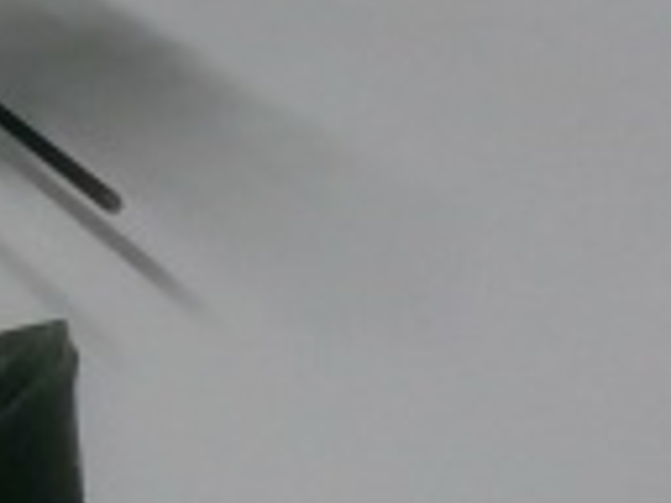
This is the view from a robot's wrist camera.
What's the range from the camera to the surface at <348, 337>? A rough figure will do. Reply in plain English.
The surface at <348, 337> sits 305 millimetres from the camera.

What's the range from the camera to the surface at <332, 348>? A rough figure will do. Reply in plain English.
The surface at <332, 348> sits 302 millimetres from the camera.

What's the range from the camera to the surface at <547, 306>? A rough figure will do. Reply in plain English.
The surface at <547, 306> sits 309 millimetres from the camera.

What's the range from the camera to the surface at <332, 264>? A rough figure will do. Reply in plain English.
The surface at <332, 264> sits 335 millimetres from the camera.

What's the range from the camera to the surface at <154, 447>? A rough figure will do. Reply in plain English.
The surface at <154, 447> sits 277 millimetres from the camera.

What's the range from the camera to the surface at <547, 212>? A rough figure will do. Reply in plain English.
The surface at <547, 212> sits 349 millimetres from the camera.

